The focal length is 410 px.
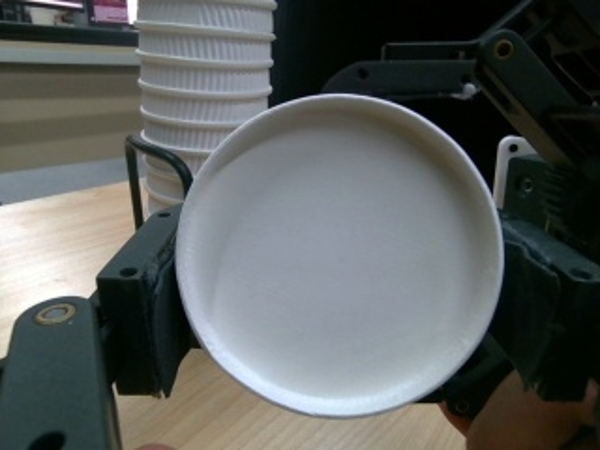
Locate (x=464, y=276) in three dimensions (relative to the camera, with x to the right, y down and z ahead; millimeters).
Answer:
(32, 10, 80)

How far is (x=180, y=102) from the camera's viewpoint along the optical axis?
21.6 cm

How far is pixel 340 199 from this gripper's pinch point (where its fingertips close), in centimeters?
2.8

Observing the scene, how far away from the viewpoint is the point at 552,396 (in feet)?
0.240

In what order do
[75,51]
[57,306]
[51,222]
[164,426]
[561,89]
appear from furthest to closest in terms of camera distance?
[75,51], [51,222], [164,426], [561,89], [57,306]

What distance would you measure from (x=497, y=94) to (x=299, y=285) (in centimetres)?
7.8

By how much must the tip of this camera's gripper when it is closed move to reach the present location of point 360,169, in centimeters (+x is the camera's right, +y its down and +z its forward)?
(0.5, -1.3, -2.7)

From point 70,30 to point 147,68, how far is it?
3.309 ft

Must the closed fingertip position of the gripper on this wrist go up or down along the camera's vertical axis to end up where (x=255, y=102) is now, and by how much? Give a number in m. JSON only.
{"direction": "up", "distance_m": 0.073}

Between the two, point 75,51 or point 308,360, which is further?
point 75,51

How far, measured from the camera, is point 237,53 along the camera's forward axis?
212 mm

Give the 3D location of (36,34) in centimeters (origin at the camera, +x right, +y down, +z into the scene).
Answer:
(-63.9, -46.2, 96.4)

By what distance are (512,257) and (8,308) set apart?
322mm

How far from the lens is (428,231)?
0.083 metres

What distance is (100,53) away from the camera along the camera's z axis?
55.39 inches

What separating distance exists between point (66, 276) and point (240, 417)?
7.60 inches

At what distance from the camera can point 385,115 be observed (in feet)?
0.269

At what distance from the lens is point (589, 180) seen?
0.365ft

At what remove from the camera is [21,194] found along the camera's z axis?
4.726 feet

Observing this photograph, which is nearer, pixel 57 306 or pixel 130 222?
pixel 57 306

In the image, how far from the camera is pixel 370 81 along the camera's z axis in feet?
0.353

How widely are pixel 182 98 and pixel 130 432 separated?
17.6 centimetres

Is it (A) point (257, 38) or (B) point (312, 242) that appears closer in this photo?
(B) point (312, 242)

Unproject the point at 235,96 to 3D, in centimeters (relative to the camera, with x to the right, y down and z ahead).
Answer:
(-3.5, -6.9, 21.9)

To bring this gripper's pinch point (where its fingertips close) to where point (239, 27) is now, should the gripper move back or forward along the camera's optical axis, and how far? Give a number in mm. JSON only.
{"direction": "forward", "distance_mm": 95}

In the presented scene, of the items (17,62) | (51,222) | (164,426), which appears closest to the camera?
(164,426)

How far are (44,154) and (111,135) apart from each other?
250mm
